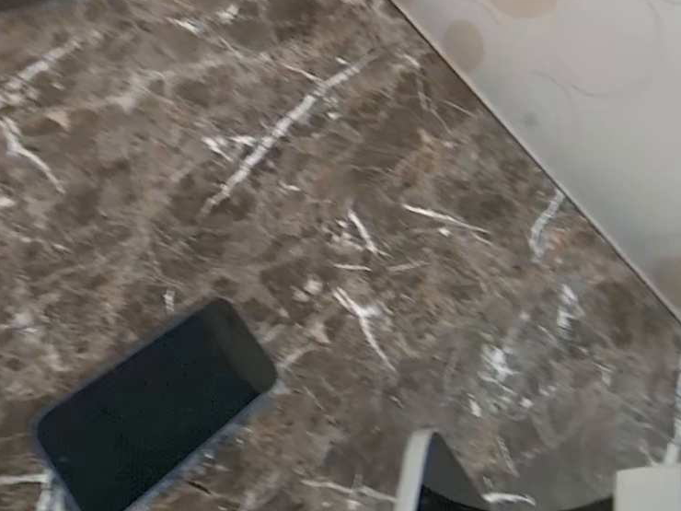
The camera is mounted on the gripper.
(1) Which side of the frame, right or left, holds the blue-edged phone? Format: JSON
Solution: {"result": "left"}
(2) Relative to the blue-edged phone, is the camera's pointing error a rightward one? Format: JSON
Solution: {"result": "yes"}
